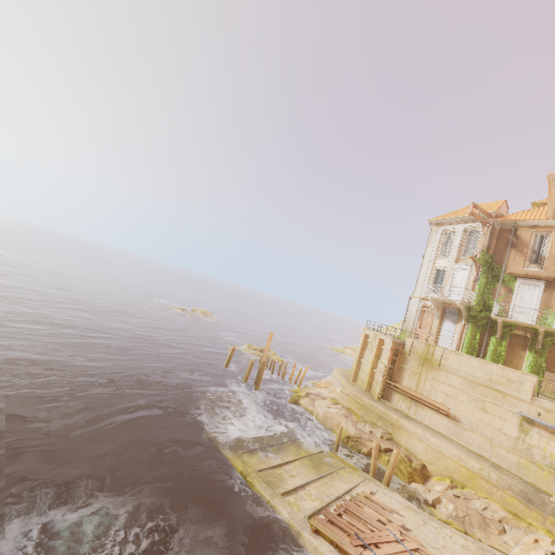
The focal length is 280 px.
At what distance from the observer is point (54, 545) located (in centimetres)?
877

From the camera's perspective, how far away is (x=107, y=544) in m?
9.16

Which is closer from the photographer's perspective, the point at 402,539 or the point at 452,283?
the point at 402,539

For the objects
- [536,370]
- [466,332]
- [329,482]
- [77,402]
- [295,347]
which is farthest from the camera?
[295,347]

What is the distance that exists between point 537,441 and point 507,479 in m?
2.79

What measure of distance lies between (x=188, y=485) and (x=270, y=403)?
12955 millimetres

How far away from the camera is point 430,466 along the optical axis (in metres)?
17.4

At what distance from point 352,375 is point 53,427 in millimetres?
24254

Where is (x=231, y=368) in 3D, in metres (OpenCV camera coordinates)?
(-5.39, 10.53, 32.25)

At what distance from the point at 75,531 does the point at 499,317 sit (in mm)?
26899

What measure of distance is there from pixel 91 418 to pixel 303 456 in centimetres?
1246

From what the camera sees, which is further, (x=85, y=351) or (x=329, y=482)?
(x=85, y=351)

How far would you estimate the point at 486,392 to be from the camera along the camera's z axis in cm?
1788

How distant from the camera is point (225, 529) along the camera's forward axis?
11.2 metres

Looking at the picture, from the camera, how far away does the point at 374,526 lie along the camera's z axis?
38.4 ft

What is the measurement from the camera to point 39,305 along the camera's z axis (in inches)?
1350

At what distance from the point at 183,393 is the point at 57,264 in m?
80.5

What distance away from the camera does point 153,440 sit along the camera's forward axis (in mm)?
15508

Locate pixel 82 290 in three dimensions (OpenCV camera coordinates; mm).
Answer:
(-36700, 2370, 52312)

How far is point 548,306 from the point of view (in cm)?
2080

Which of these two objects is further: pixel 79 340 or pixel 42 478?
pixel 79 340

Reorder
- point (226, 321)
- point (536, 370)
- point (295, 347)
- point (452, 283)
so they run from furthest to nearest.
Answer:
point (226, 321) → point (295, 347) → point (452, 283) → point (536, 370)

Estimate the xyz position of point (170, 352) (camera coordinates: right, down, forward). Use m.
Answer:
(-12.11, 8.48, 31.38)
